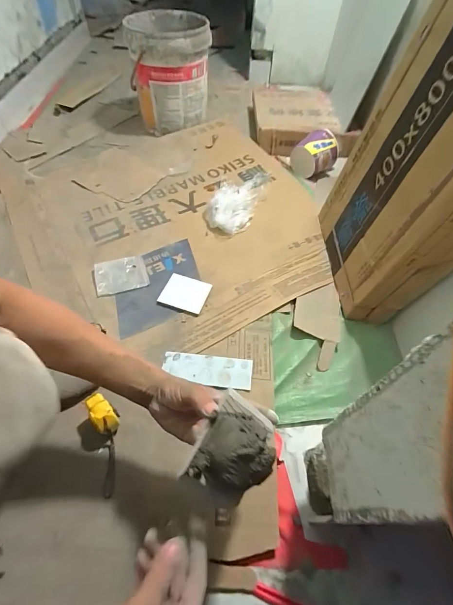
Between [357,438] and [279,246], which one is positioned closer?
[357,438]

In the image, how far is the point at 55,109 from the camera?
134.3cm

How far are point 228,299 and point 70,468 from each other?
1.594ft

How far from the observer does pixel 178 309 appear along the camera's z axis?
74.9 centimetres

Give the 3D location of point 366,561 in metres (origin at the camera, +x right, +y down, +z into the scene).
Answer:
(0.222, 0.411, 0.470)

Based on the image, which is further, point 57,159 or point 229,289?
point 57,159

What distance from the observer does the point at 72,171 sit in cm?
109.4

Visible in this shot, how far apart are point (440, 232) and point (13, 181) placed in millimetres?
1253

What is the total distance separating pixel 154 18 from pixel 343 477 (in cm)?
154.5

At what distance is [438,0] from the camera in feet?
1.90

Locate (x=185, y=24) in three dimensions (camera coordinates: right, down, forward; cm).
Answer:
(-14.7, -98.7, 108.4)

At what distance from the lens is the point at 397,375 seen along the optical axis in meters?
0.28

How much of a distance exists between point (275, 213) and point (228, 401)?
739mm

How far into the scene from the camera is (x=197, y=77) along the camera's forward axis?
1.17 m

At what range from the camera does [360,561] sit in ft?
1.55

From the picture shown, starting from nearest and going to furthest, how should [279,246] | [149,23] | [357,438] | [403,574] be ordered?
[357,438]
[403,574]
[279,246]
[149,23]

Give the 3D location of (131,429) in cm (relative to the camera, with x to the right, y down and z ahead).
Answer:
(-18.8, 25.3, 58.5)

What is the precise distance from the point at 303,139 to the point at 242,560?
1.26 metres

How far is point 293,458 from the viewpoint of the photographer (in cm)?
57.4

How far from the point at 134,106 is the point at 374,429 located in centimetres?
165.1

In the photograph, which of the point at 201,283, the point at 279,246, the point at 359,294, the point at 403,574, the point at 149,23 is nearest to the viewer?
the point at 403,574

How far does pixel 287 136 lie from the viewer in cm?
120.4

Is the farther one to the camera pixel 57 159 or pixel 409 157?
pixel 57 159
